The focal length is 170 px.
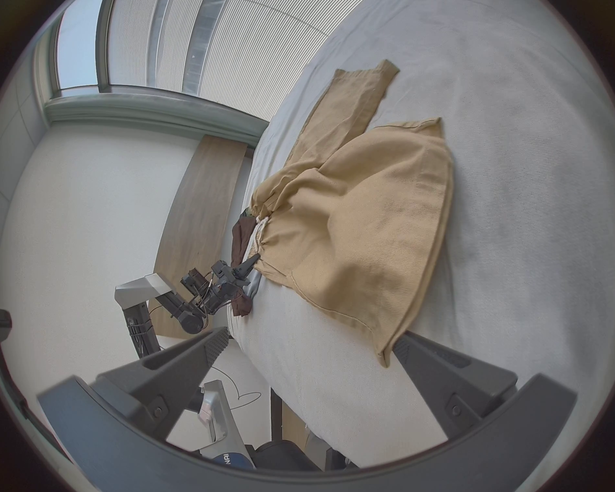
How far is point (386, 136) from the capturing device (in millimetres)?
140

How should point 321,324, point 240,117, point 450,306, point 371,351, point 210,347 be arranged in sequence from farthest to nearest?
point 240,117 → point 321,324 → point 371,351 → point 450,306 → point 210,347

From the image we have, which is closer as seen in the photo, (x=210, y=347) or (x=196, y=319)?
(x=210, y=347)

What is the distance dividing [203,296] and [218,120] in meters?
1.29

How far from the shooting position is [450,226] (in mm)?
109

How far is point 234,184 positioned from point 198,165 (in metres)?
0.32

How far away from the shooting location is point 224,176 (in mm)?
1141

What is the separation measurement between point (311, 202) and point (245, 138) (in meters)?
1.39

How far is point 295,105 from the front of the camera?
0.55 meters

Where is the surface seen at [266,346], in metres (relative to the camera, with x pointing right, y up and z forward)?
(-0.100, -0.245, 0.369)

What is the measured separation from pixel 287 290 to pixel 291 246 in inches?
3.44

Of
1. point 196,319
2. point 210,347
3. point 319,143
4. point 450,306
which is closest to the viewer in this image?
point 210,347

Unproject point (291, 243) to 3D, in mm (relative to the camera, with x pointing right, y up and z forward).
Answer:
(-30, 4, 322)

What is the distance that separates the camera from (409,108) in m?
0.14

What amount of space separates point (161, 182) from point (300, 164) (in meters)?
1.25

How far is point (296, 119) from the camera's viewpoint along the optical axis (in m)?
0.50

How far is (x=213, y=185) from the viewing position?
1.08 metres

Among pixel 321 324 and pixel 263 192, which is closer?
pixel 321 324

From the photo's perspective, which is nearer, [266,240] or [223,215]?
[266,240]

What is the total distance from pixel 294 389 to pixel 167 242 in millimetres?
1068

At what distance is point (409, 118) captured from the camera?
0.14 meters

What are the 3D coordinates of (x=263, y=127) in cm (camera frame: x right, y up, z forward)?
(-35.5, 96.2, 117.1)

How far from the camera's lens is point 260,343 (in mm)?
409
